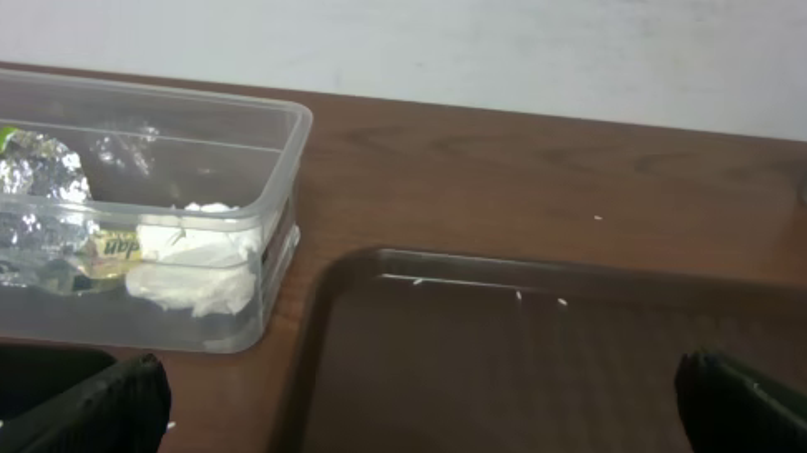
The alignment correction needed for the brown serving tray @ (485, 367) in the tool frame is 3.4 centimeters right and 15.2 centimeters down.
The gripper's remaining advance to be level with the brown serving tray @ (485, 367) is 15.8 centimeters.
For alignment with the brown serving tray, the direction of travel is right.
